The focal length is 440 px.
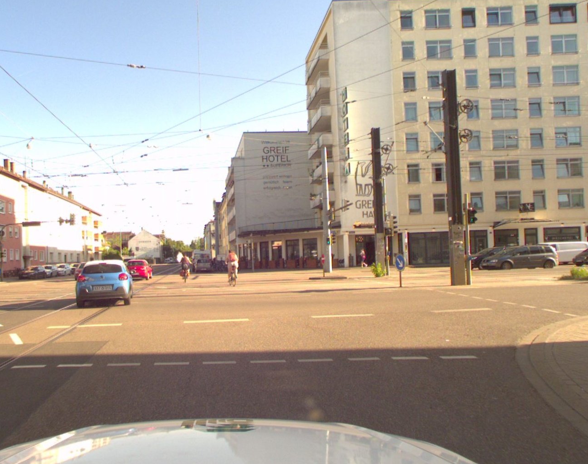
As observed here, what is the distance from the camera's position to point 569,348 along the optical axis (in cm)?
723

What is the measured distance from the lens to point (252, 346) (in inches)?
278

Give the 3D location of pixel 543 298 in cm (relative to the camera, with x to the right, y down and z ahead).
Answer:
(656, 183, 1348)

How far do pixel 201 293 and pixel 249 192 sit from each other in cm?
3615

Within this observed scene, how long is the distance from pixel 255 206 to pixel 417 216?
59.6 feet

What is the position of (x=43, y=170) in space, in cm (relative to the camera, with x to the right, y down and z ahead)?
(-1108, -272, 1793)

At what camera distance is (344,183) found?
139 ft

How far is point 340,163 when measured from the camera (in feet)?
140

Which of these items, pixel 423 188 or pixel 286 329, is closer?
pixel 286 329

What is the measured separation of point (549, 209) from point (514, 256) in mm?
17328

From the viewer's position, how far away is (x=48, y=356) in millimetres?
6079

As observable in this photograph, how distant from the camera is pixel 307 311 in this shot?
440 inches

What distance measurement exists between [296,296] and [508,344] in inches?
328

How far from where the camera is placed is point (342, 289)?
1729 centimetres

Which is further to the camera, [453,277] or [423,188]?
[423,188]

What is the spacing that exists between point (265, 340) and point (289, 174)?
46.7m

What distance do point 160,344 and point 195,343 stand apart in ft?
1.97

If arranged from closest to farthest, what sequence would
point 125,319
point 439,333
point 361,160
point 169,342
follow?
point 169,342 → point 439,333 → point 125,319 → point 361,160

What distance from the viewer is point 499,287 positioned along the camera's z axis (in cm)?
1666

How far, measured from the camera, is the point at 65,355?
20.4 ft

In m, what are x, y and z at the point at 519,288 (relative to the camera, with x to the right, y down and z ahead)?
(7.27, 1.91, 16.44)

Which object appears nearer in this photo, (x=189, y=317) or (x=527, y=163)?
(x=189, y=317)

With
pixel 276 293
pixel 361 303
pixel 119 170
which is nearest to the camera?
pixel 361 303
